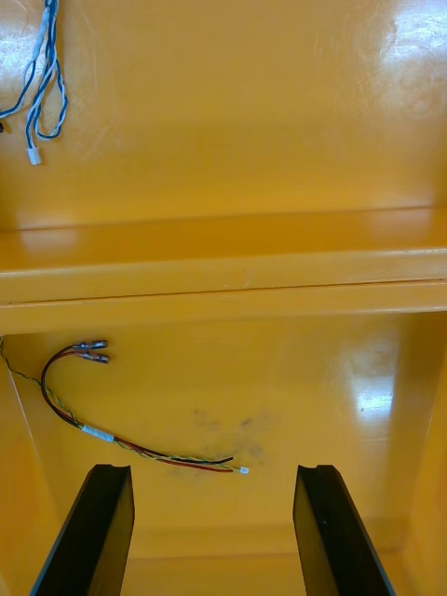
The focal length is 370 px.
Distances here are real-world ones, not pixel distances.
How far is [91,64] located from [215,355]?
17.8 cm

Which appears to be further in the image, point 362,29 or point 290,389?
point 290,389

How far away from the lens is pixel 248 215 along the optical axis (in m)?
0.210

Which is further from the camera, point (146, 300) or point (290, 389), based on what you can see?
point (290, 389)

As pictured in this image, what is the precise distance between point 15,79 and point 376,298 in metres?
0.204

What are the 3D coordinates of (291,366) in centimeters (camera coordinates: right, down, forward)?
(5.1, 4.7, 25.0)

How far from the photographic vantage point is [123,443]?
0.902 feet

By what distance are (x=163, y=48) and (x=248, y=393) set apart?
0.211 m

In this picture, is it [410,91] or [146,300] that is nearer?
[146,300]

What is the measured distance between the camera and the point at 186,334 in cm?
24.0

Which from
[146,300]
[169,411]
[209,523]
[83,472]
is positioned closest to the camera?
[146,300]

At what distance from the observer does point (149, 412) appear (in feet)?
0.865

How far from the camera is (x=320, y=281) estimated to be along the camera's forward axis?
0.159 m

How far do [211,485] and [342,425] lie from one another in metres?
0.114

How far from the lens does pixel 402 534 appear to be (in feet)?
1.049

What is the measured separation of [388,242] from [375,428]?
6.73 inches

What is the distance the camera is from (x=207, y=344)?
9.54 inches

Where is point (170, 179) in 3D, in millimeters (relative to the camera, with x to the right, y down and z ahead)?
(-25, -65, 201)

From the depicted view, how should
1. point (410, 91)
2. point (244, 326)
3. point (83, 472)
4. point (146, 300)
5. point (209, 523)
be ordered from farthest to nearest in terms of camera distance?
point (209, 523) > point (83, 472) > point (244, 326) > point (410, 91) > point (146, 300)

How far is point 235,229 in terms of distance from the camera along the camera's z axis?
19.2cm

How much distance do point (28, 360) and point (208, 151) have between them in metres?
0.179

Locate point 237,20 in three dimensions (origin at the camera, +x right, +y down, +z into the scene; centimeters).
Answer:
(1.1, -13.2, 17.4)

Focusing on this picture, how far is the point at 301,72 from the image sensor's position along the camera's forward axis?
182 mm
